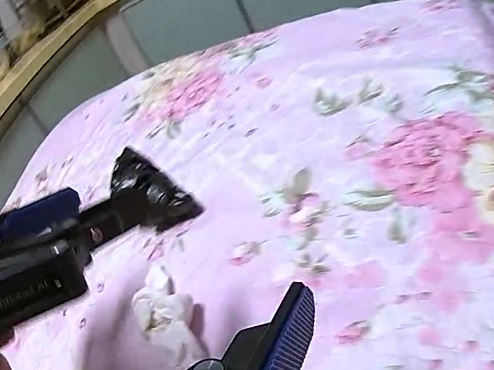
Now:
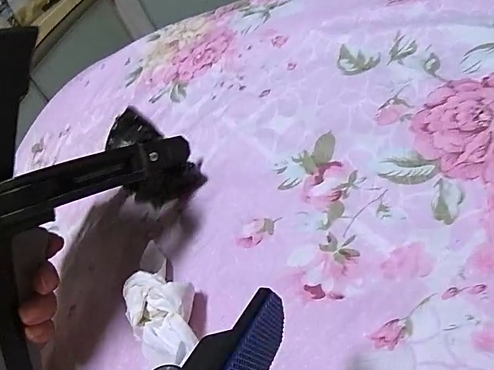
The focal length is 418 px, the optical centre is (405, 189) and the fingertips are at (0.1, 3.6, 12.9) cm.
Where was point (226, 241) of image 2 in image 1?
[219, 261]
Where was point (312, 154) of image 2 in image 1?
[292, 187]
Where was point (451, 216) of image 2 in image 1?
[404, 237]
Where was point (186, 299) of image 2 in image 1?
[187, 308]
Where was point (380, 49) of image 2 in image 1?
[351, 92]
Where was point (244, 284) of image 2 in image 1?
[236, 296]
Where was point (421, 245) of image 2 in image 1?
[378, 261]
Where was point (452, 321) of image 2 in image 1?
[402, 322]
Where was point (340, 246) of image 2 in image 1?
[314, 263]
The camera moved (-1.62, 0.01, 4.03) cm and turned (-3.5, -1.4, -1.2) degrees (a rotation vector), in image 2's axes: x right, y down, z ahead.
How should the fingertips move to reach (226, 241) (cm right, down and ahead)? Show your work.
In image 1: (219, 261)
Lens distortion: too large to triangulate
Estimated depth ≈ 21.2 cm
Right of the camera ≈ -9.8 cm
Down from the camera ≈ 2.8 cm
Offset = (right, down, depth) − fingertips = (-9.8, 2.8, 21.2) − (0.1, 3.6, 12.9) = (-9.9, -0.8, 8.3) cm
Between the fingers? no
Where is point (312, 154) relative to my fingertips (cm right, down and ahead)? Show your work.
In image 1: (292, 187)
Lens distortion: small
Corrected for the turn = (292, 187) rotated by (3.5, 1.4, 1.2) degrees = (303, 159)
Disparity in x = 303 − 312 = -9 px, too small to triangulate
Estimated depth ≈ 23.8 cm
Right of the camera = (x − centre x) × depth / focal length = (312 − 405) × 23.8 / 418 = -5.3 cm
Down from the camera = (y − centre y) × depth / focal length = (154 − 189) × 23.8 / 418 = -2.0 cm
Offset = (right, down, depth) − fingertips = (-5.3, -2.0, 23.8) − (0.1, 3.6, 12.9) = (-5.4, -5.6, 10.9) cm
Between the fingers? no
